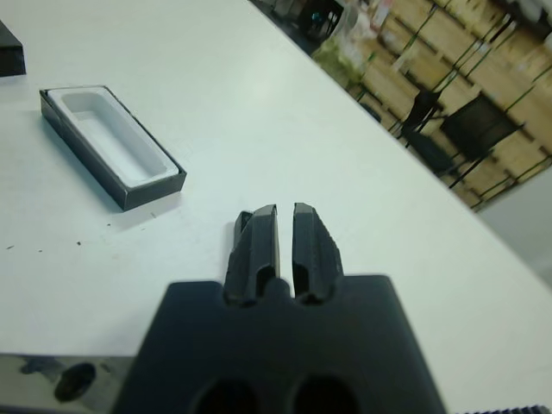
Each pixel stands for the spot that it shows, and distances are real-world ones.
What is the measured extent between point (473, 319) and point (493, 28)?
2844 millimetres

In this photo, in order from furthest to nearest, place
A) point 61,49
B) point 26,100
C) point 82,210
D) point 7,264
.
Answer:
point 61,49 > point 26,100 > point 82,210 > point 7,264

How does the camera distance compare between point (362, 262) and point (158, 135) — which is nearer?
point (158, 135)

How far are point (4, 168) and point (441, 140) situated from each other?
2706 mm

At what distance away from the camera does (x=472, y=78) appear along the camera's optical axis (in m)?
2.19

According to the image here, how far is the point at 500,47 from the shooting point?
82.55 inches

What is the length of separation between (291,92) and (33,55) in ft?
1.12

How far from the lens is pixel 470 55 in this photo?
2.15 meters

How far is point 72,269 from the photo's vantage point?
0.14 meters

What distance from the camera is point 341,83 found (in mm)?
2295

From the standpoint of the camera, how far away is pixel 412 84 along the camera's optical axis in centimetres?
247.1

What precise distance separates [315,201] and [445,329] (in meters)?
0.20

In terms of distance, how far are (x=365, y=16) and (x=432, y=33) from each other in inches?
25.01

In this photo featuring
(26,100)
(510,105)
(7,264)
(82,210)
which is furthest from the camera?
(510,105)

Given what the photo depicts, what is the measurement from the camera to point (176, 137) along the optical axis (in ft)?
0.81

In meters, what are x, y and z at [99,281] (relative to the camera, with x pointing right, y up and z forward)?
(-0.108, -0.035, 0.148)

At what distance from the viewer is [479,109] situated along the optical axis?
79.32 inches

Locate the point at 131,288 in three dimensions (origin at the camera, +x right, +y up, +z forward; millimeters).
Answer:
(-93, -41, 155)

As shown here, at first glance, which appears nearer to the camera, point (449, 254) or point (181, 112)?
point (181, 112)

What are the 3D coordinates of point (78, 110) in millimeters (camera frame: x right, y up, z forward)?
(-164, 88, 201)

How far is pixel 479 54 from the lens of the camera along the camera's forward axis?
2.12 metres

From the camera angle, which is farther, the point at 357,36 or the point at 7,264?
the point at 357,36

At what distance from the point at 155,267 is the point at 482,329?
1.229 feet
